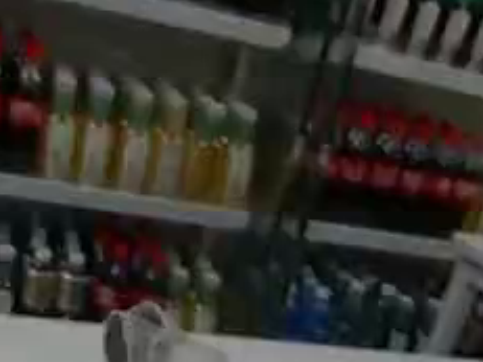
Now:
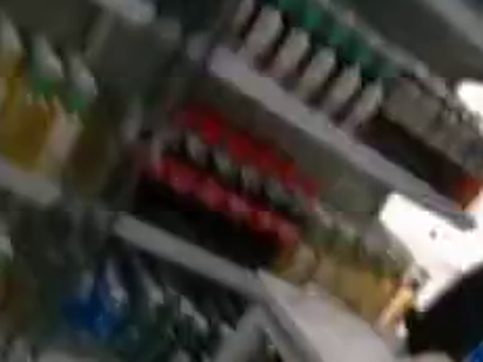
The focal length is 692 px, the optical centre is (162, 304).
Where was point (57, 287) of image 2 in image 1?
[264, 302]
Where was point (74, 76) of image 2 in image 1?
[235, 112]
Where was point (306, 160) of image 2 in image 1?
[468, 118]
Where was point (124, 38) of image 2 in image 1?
[265, 65]
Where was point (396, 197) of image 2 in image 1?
out of view
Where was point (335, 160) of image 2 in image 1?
out of view
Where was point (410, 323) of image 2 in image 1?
out of view
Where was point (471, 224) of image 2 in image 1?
out of view
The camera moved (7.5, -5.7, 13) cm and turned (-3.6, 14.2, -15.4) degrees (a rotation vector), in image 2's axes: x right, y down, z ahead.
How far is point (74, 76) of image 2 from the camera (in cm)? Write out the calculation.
Match in image 1: (235, 112)
Lens distortion: small
With the camera's turn undone = (235, 112) rotated by (3.6, -14.2, 15.4) degrees = (120, 69)
Disparity in x = 120 − 74 = 46 px
Pixels from centre = 120 − 162 = -42 px
Depth = (focal length × move right − pixels from centre × move ahead) / disparity = (692 × 7.5 − (-42) × 13) / 46 = (5190 − (-546)) / 46 = 5736 / 46 = 124.7 cm
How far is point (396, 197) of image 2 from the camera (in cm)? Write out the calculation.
Match in image 1: out of view, so can't triangulate
Estimated depth ≈ 198.7 cm
